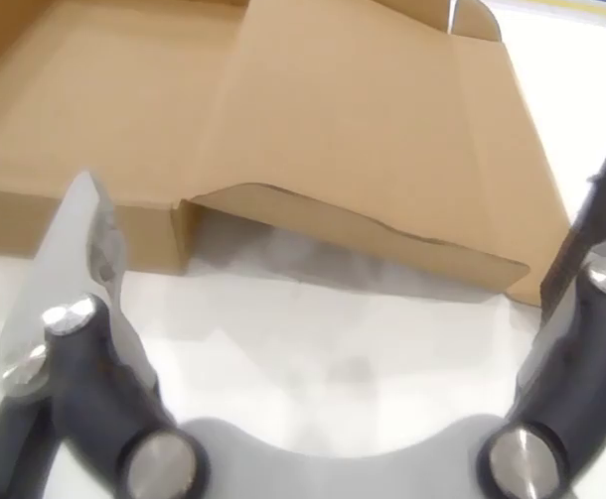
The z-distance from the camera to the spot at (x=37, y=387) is 3 in.
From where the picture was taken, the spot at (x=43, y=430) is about 4 in away.
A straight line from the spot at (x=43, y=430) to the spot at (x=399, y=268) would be 10 in long.
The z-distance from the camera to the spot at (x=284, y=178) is 11 in.
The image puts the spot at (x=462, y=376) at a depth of 11 in.
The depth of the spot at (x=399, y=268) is 13 in.
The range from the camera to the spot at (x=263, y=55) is 13 in.
